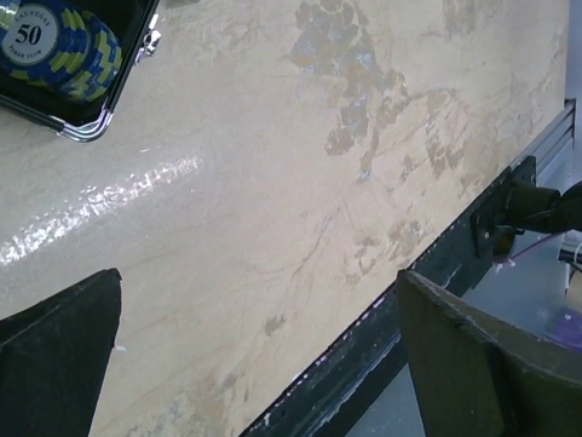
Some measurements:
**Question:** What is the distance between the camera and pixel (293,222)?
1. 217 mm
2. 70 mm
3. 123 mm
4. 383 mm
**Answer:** 4

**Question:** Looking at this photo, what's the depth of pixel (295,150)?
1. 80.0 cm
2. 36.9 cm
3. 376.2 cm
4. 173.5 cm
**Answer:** 2

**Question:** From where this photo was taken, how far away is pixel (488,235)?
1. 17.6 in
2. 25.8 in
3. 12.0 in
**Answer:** 2

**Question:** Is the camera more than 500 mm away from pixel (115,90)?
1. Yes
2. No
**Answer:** 2

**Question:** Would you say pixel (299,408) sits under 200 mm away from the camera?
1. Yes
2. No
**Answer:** 2

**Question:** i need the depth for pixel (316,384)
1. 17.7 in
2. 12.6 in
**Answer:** 1

